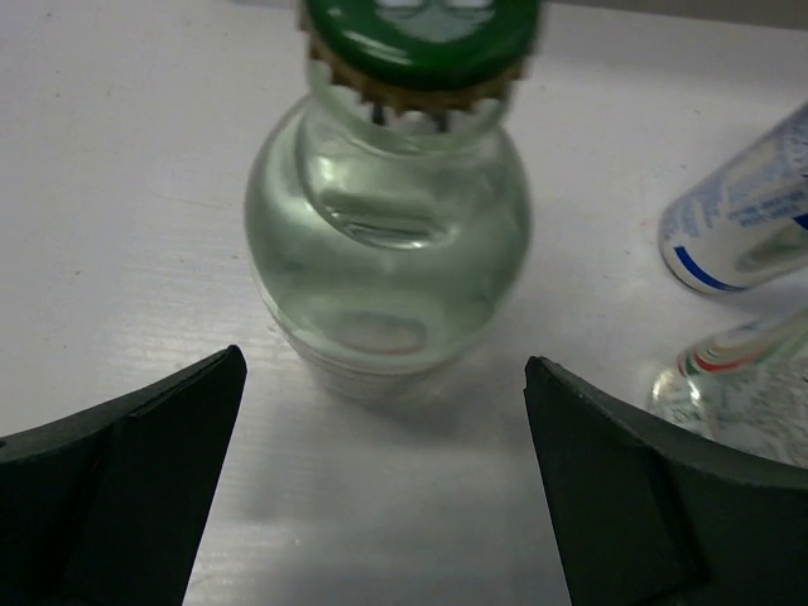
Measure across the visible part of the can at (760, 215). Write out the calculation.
Physical size ≈ 4.7 cm
Edges: (724, 167), (798, 266)
Size in pixels = √((798 − 724)² + (266 − 167)²) = 124 px
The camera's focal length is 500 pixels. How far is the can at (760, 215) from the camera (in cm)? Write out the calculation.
Depth = focal length × physical size / size in pixels = 500 × 4.7 / 124 = 19.0 cm
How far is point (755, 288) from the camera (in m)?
0.23
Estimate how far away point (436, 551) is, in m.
0.19
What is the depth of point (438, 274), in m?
0.09
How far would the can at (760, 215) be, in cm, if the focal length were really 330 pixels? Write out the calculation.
Depth = focal length × physical size / size in pixels = 330 × 4.7 / 124 = 12.5 cm
